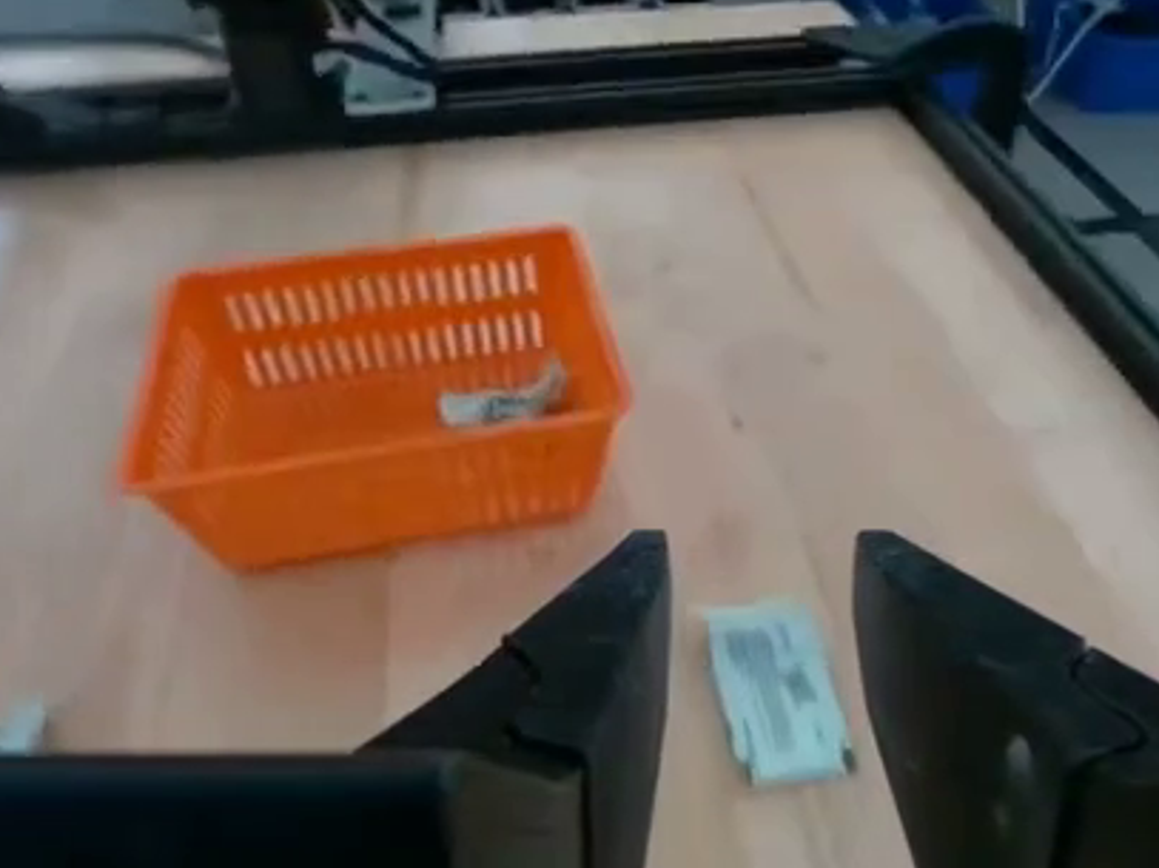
**Roughly how long would you say the sachet @ <781, 684> is?**
2 inches

**Is the sachet @ <781, 684> more than 0.8 inches in width? (yes/no)**
Yes

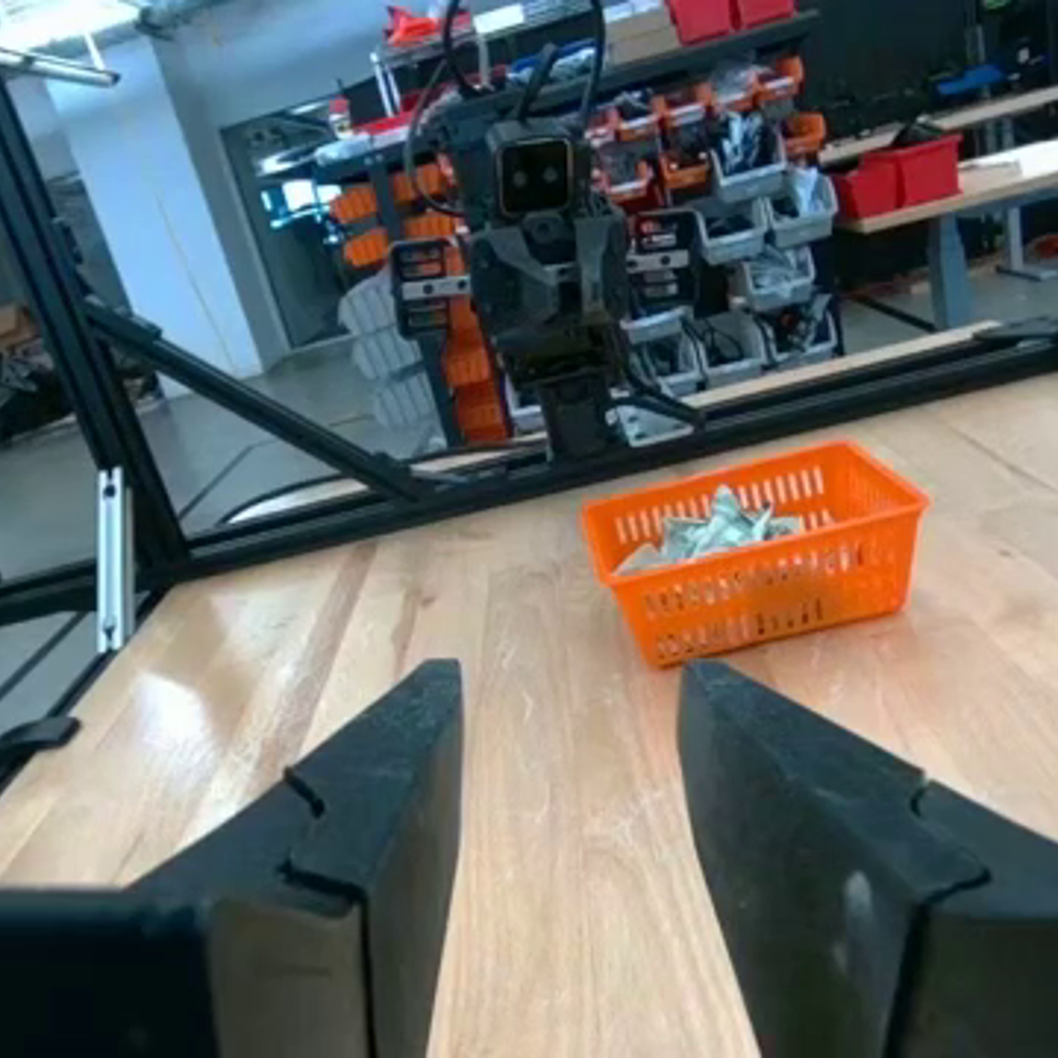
**Is the bin @ <762, 553> more than 10 inches in width? (yes/no)**
No

